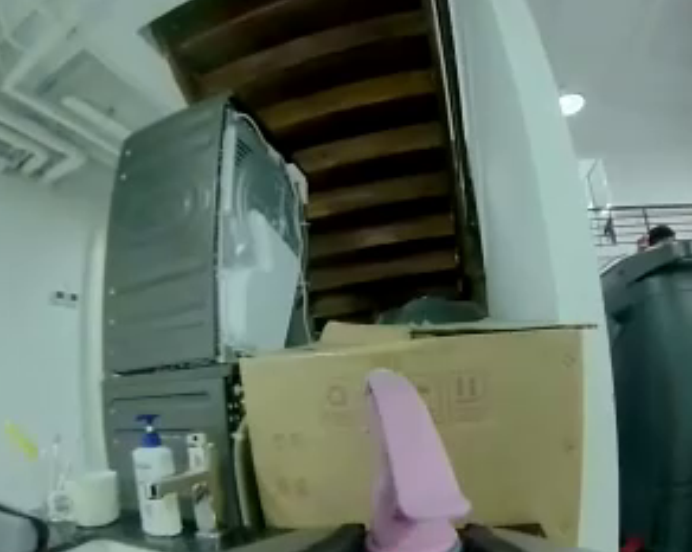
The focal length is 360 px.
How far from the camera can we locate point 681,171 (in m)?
3.487

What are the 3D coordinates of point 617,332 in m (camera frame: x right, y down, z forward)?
(0.708, 0.127, 0.768)

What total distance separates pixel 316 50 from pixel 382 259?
4.275ft

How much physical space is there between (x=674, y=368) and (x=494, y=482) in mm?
583

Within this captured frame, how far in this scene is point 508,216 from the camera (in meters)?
1.111

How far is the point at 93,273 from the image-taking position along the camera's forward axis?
243.1cm

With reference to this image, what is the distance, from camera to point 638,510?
1.876 feet

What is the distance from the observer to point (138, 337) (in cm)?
100.4

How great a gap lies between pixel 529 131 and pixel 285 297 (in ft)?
2.774

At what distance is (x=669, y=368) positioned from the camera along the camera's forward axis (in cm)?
59.6

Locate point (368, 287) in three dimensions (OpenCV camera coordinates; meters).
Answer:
(0.155, 0.081, 2.544)

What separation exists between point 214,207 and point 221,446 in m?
0.634

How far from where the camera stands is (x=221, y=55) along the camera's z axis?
173.5 centimetres

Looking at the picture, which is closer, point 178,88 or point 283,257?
point 283,257

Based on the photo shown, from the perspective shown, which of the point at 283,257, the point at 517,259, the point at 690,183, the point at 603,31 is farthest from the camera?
the point at 690,183

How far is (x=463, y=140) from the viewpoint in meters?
2.162

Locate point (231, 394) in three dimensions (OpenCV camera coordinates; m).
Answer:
(-0.302, 0.293, 0.887)

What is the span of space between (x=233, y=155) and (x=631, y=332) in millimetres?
1218

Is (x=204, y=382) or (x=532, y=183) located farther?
(x=204, y=382)

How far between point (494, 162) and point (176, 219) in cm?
109.9

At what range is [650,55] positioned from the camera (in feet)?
8.433

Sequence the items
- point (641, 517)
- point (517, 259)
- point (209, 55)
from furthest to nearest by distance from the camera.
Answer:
point (209, 55)
point (517, 259)
point (641, 517)

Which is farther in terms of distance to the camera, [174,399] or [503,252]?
[503,252]
